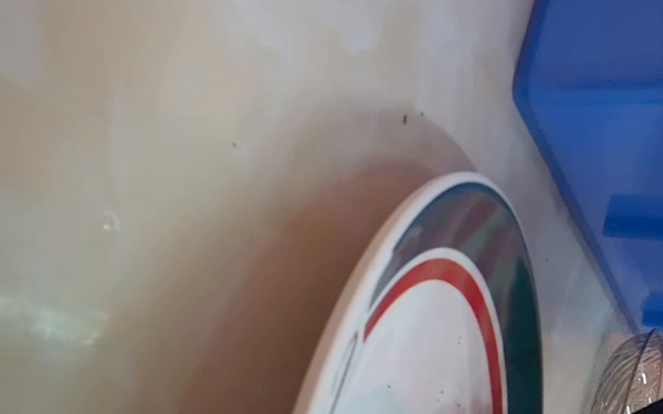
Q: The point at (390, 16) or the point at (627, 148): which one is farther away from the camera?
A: the point at (627, 148)
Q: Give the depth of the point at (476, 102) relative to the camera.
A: 0.175 m
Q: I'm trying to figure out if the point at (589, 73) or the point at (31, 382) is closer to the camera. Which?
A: the point at (31, 382)
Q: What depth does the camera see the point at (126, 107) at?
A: 0.078 m
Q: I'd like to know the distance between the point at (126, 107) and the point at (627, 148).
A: 0.173 m
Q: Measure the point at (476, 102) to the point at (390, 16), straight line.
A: 0.051 m
